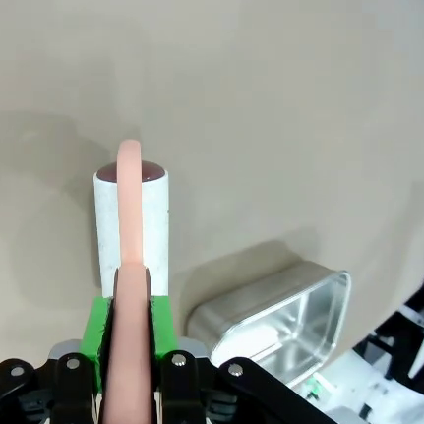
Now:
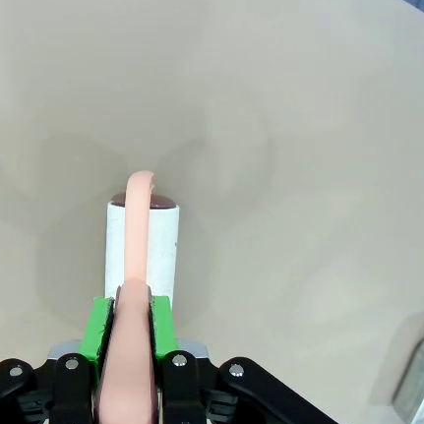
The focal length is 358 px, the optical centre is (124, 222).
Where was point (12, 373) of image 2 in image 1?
on the gripper
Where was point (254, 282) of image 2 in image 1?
out of view
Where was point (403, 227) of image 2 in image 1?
[59, 176]
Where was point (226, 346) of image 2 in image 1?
out of view
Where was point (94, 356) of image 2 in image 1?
on the gripper
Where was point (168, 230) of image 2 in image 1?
moved
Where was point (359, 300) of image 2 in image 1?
[16, 290]
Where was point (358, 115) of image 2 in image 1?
out of view
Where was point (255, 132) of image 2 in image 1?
out of view
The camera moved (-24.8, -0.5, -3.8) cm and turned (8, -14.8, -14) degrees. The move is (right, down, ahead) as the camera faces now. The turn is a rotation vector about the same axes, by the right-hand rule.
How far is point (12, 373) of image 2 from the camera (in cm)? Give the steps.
Match in image 1: it moves with the camera, so can't triangulate
Depth by eye ≈ 10.0 cm
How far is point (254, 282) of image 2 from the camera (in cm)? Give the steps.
Match in image 1: out of view, so can't triangulate
Depth by eye ≈ 26.6 cm
